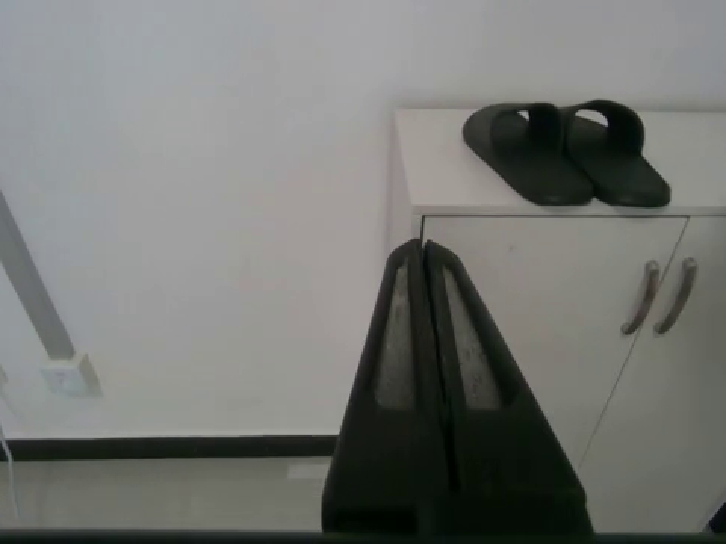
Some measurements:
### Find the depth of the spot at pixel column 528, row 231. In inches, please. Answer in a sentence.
The spot at pixel column 528, row 231 lies at roughly 14.3 in from the camera.

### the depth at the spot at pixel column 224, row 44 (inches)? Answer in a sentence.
Along the camera's viewing axis, the spot at pixel column 224, row 44 is 20.4 in out.

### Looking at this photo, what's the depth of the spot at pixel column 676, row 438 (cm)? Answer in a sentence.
Relative to the camera, the spot at pixel column 676, row 438 sits at a depth of 53.3 cm.

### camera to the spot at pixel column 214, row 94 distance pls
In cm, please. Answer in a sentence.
The spot at pixel column 214, row 94 sits 54.4 cm from the camera.

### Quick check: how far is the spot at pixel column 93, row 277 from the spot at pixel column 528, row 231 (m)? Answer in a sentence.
distance from the spot at pixel column 93, row 277 to the spot at pixel column 528, row 231 is roughly 0.574 m

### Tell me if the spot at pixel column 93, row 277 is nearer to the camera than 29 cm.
Nope.

